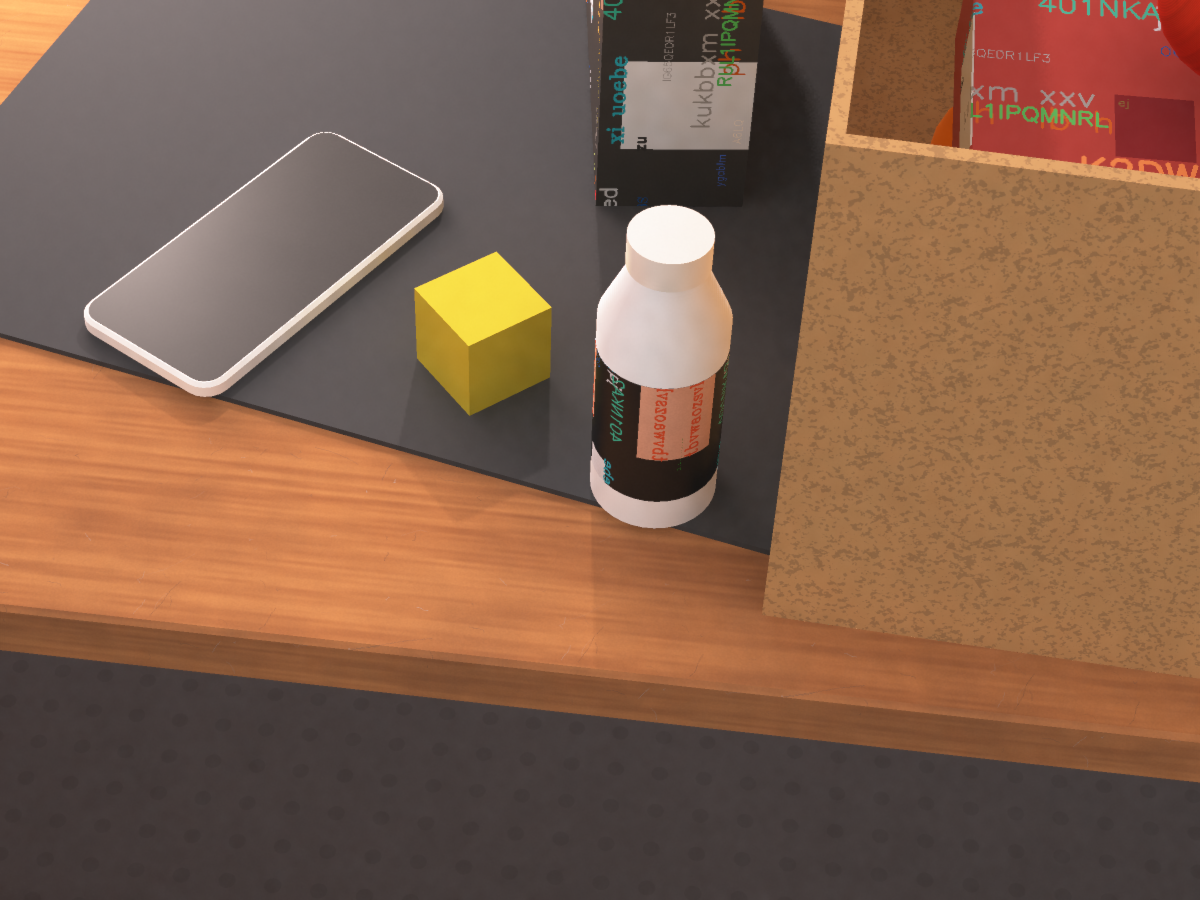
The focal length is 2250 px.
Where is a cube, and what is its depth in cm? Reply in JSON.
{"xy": [483, 332], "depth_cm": 85.3}
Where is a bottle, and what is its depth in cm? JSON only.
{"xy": [660, 373], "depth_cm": 78.0}
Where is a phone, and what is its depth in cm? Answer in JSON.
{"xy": [263, 263], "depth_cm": 91.9}
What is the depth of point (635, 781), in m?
1.686
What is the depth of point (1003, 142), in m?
0.824
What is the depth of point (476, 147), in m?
0.986
